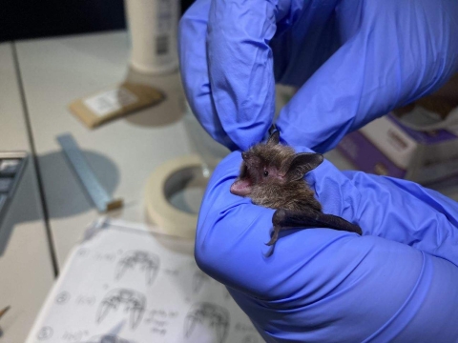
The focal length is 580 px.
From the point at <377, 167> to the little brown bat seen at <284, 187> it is 90mm.
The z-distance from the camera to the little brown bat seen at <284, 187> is 173mm.
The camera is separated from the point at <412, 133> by 229mm.
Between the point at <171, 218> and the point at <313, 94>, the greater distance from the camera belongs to the point at <171, 218>.
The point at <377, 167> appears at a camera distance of 249mm.
